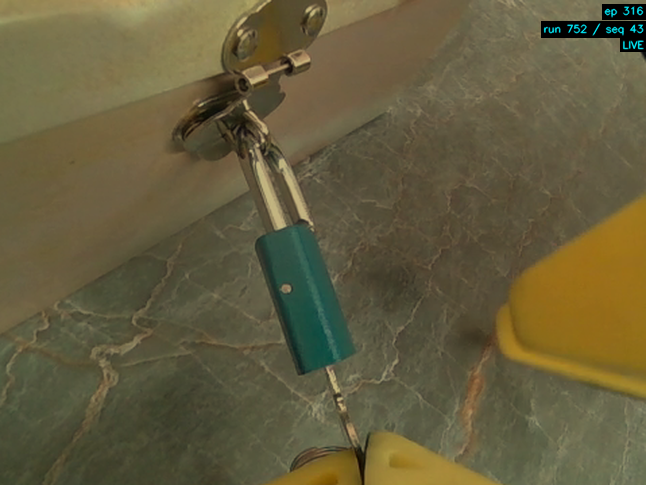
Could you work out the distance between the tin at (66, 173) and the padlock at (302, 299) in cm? Approximately 4.0 centimetres.
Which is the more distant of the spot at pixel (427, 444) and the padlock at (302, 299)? The spot at pixel (427, 444) is farther.
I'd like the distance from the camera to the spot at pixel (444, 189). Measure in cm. About 20.5 centimetres.
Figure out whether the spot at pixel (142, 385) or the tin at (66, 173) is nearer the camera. Going with the tin at (66, 173).
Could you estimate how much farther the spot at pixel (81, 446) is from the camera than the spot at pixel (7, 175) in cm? It's 4.1 centimetres farther away.
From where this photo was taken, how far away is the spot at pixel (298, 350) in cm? 8.6 centimetres or so.
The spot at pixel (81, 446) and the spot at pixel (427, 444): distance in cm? Looks like 8.9 centimetres.
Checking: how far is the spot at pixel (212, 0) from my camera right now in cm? Around 6.7 centimetres.
